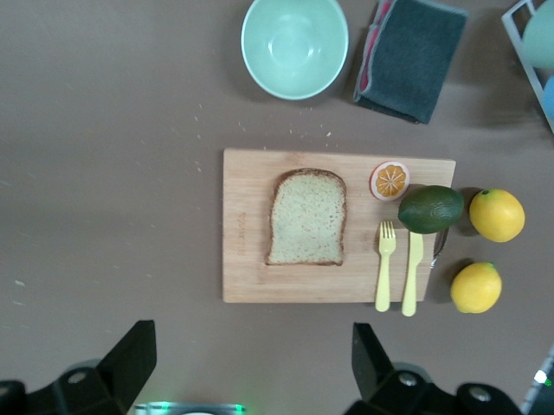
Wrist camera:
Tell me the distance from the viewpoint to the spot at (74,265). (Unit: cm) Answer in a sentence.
Relative to the camera, the spot at (74,265) sits at a depth of 49.5 centimetres.
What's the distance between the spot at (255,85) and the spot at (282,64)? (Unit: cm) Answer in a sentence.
The direct distance between the spot at (255,85) and the spot at (282,64) works out to 4.4 centimetres.
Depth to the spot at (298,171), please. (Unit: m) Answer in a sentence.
From the viewpoint of this photo, the spot at (298,171) is 0.454 metres away.
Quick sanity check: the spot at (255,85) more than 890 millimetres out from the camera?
no
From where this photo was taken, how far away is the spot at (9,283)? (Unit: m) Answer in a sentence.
The range from the camera to the spot at (9,283) is 0.495 metres.
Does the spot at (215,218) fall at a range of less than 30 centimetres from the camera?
no
